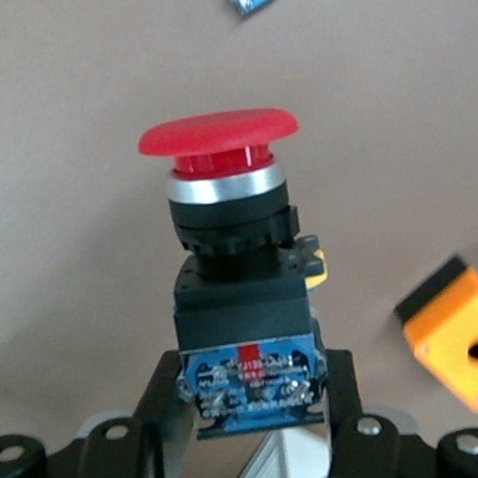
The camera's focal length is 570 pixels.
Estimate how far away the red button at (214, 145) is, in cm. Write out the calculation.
True size ≈ 3.5 cm
Edge pixels: (149, 155), (289, 135)
Size in pixels = √((289 - 149)² + (155 - 135)²) = 141 px
Distance = focal length × true size / size in pixels = 570 × 3.5 / 141 = 14.1 cm
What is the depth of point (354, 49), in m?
0.418
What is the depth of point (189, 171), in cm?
13.9
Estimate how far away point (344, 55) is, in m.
0.419
